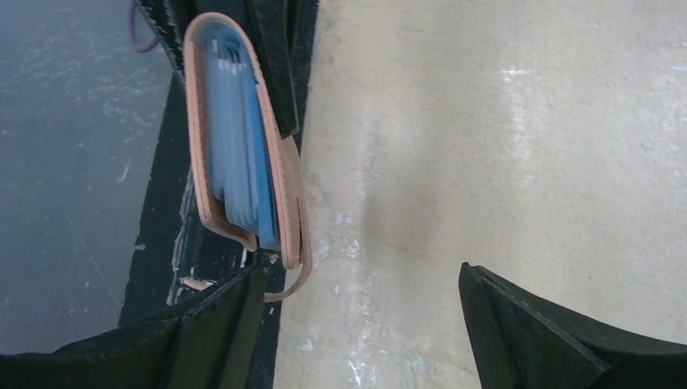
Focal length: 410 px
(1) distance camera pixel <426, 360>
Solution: 0.258 m.
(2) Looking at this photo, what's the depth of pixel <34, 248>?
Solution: 0.410 m.
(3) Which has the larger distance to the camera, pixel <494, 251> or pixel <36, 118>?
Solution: Pixel <36, 118>.
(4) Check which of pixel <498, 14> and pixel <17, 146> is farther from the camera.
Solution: Pixel <17, 146>.
